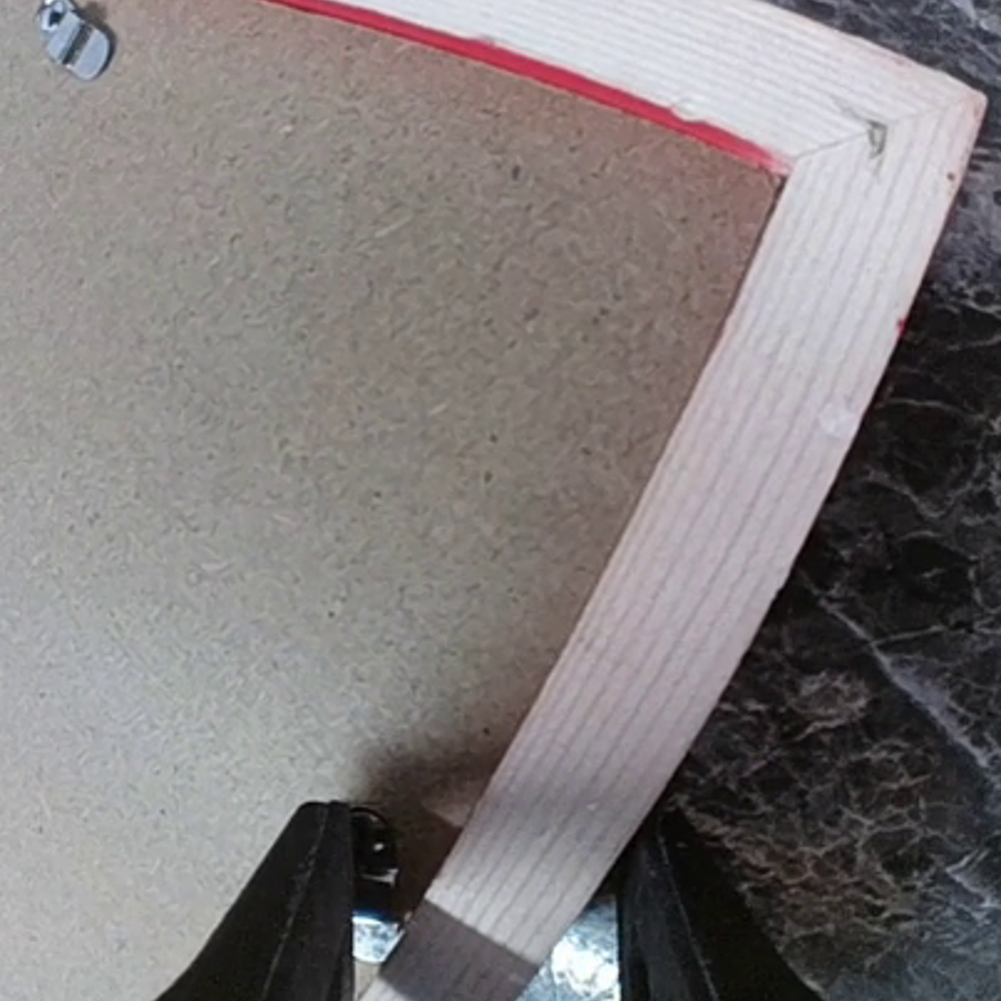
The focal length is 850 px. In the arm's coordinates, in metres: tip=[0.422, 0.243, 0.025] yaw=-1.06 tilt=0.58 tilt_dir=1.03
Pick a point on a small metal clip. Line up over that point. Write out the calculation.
Small metal clip: at (78, 45)
Where the gripper would land: (487, 840)
Gap right in the image ≈ -0.066 m
Gap up in the image ≈ 0.110 m
Image right, in the arm's axes = (cos(yaw), sin(yaw)) = (cos(-1.06), sin(-1.06)) = (0.489, -0.872)
Image up, in the arm's axes = (-sin(yaw), cos(yaw)) = (0.872, 0.489)
Move = gap right × image right + gap up × image up = -0.066 × (0.489, -0.872) + 0.110 × (0.872, 0.489) = (0.064, 0.111) m
Target = tip + move = (0.422, 0.243) + (0.064, 0.111) = (0.486, 0.354) m
Length of the move = √(0.064² + 0.111²) = 0.128 m
Already lined up (within 0.02 m)? 0.128 ≥ 0.02, so no
